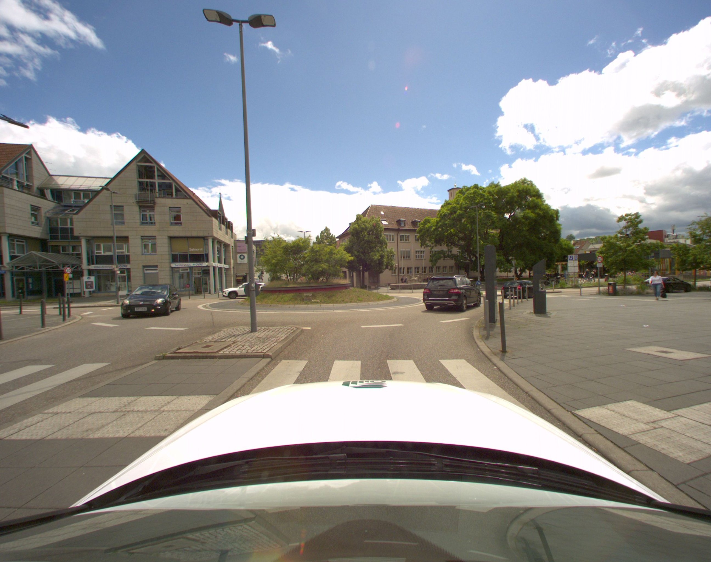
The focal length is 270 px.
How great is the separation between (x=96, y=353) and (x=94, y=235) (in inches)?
1322

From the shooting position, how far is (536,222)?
38.5 m

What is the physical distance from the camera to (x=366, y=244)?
4232 cm

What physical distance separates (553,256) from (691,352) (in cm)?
4399

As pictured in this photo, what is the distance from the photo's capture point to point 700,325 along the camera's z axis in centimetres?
747

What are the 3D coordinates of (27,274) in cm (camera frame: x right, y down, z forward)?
(-3523, -51, 2814)

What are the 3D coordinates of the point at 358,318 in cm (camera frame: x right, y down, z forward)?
(-6, 154, 1061)

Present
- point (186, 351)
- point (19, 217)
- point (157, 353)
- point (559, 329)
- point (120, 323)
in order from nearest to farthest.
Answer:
point (186, 351)
point (157, 353)
point (559, 329)
point (120, 323)
point (19, 217)

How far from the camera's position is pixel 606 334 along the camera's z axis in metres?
6.52

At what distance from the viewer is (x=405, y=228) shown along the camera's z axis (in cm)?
5555

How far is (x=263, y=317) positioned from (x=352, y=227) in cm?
3414

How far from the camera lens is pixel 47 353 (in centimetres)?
600

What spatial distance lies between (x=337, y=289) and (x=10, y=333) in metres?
14.2

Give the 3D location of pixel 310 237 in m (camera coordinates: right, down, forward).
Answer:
(-3.76, -3.15, 20.18)

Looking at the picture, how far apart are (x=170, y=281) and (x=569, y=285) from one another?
48.5 m

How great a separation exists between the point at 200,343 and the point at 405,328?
18.2ft

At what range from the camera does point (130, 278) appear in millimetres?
30027

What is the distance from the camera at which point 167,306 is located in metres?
12.4

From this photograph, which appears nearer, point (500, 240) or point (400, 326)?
point (400, 326)

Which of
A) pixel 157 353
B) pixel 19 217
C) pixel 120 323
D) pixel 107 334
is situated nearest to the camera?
pixel 157 353

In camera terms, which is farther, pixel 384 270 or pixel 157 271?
pixel 384 270

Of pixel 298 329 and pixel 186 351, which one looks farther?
pixel 298 329

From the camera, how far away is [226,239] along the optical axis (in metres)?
39.3
